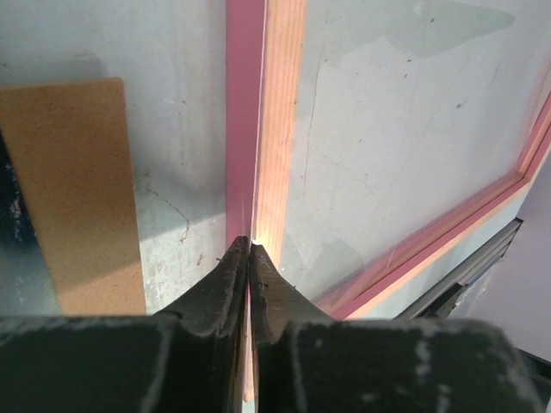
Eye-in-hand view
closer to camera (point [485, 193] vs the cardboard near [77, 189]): The cardboard near [77, 189].
